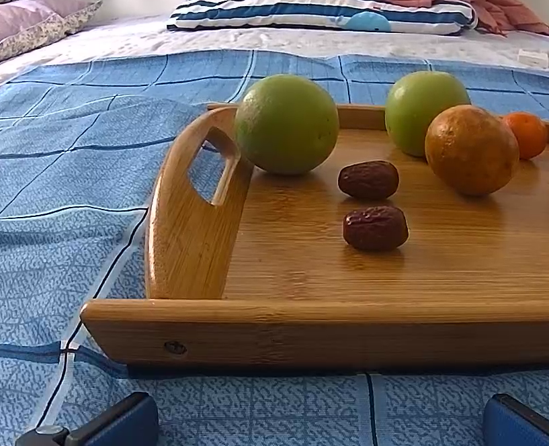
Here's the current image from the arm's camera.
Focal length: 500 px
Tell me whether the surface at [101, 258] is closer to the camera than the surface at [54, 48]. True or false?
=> True
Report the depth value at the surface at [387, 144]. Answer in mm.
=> 344
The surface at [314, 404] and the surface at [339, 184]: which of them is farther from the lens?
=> surface at [339, 184]
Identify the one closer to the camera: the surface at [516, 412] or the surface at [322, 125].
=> surface at [516, 412]
